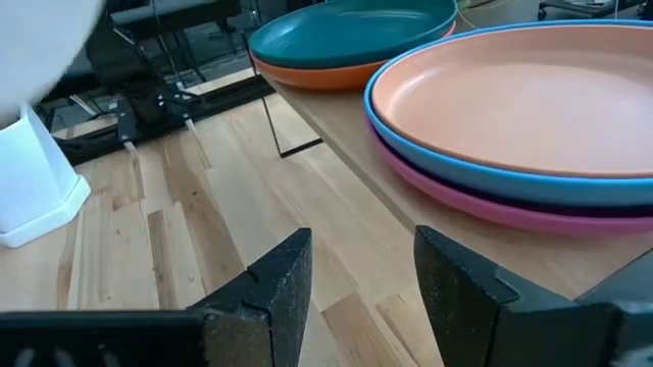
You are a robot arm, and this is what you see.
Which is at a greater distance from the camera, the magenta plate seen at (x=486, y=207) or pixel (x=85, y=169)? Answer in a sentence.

From the camera's viewpoint, the farther of the magenta plate seen at (x=486, y=207) and pixel (x=85, y=169) is pixel (x=85, y=169).

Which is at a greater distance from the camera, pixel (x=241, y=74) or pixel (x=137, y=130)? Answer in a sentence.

From the camera's viewpoint, the farther of pixel (x=241, y=74) and pixel (x=137, y=130) is pixel (x=241, y=74).

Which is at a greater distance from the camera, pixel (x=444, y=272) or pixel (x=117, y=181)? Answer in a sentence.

From the camera's viewpoint, the farther of pixel (x=444, y=272) and pixel (x=117, y=181) is pixel (x=117, y=181).

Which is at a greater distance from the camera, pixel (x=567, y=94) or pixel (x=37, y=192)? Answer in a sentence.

From the camera's viewpoint, the farther of pixel (x=567, y=94) and pixel (x=37, y=192) is pixel (x=37, y=192).

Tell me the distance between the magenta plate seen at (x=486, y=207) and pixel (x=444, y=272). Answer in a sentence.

Measured point to point, the magenta plate seen at (x=486, y=207) and pixel (x=444, y=272) are 65 mm apart.

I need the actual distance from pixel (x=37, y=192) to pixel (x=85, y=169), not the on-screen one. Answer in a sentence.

Between pixel (x=37, y=192) and pixel (x=85, y=169), the distance is 145 mm.

